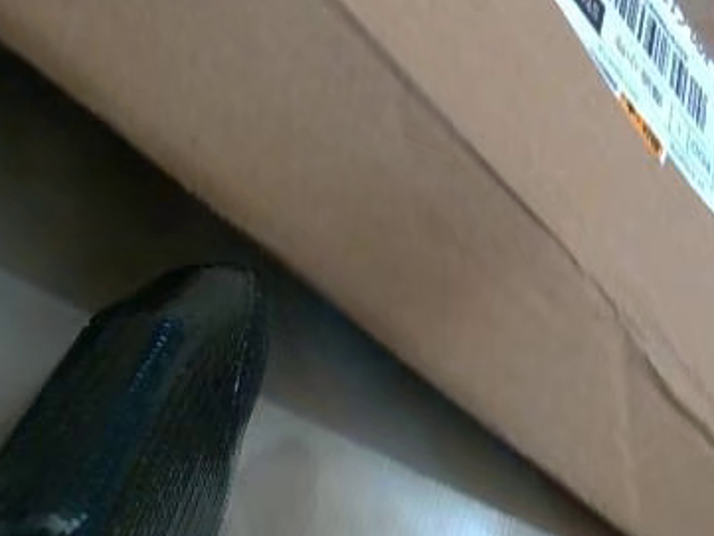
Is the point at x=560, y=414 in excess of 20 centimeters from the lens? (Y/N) N
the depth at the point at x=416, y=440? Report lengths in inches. Its depth is about 5.3 inches.
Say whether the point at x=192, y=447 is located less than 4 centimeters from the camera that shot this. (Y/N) N
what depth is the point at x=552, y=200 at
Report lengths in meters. It's 0.127 meters away.
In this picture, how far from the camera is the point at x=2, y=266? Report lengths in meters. The depth is 0.106 meters.
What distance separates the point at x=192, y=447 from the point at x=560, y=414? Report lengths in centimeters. About 7.6 centimeters.
